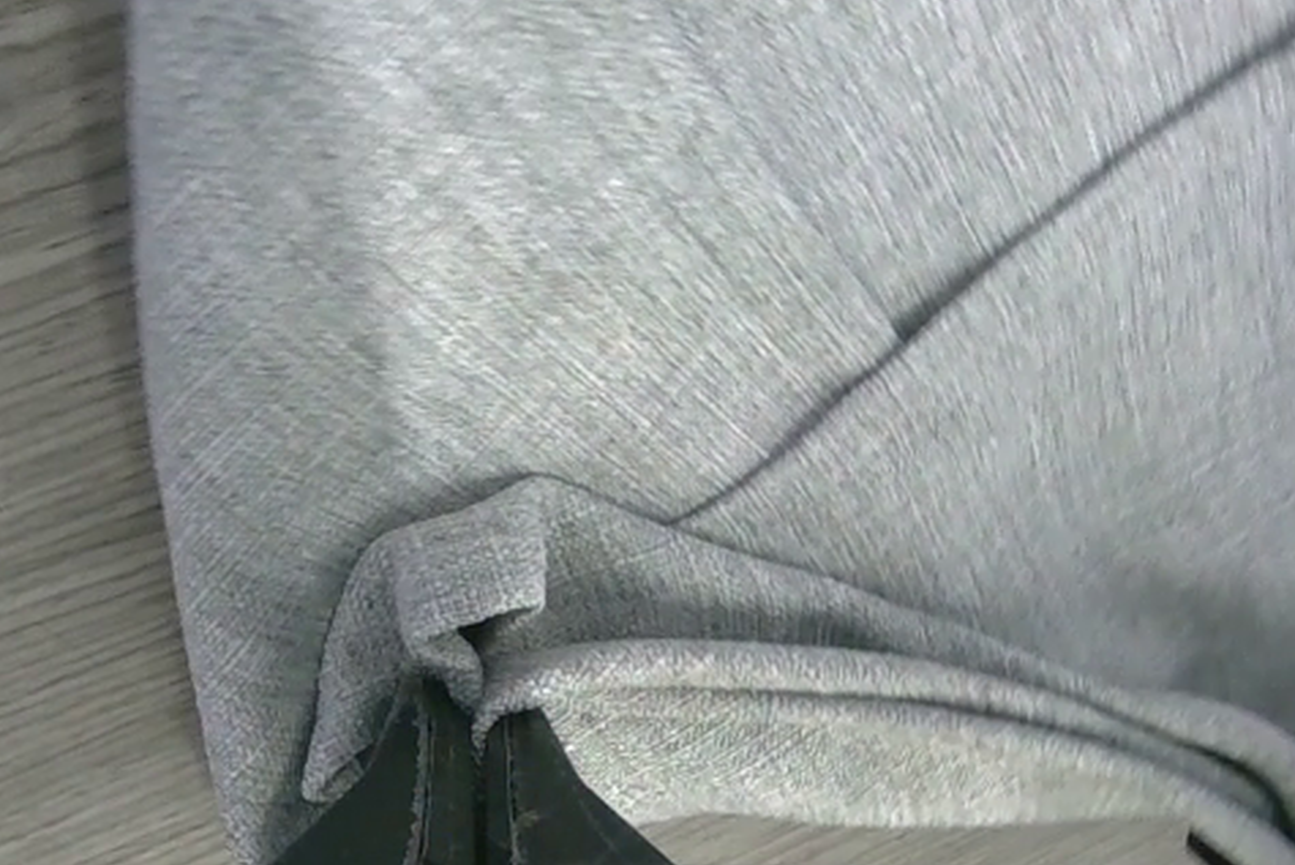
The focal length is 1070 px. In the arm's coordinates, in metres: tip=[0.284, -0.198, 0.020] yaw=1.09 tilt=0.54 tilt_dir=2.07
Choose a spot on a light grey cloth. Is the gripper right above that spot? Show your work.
Light grey cloth: at (892, 276)
Spot straight below the gripper: (457, 678)
Error right in the picture ≈ 0.065 m
Error up in the picture ≈ 0.054 m
Picture right, in the arm's axes = (cos(yaw), sin(yaw)) = (cos(1.09), sin(1.09)) = (0.462, 0.887)
Picture up, in the arm's axes = (-sin(yaw), cos(yaw)) = (-0.887, 0.462)
Move = error right × picture right + error up × picture up = 0.065 × (0.462, 0.887) + 0.054 × (-0.887, 0.462) = (-0.018, 0.083) m
New position = tip + move = (0.284, -0.198) + (-0.018, 0.083) = (0.266, -0.115) m
Distance to move = √((-0.018)² + 0.083²) = 0.085 m
Lined up (within 0.02 m)? 0.085 ≥ 0.02, so no
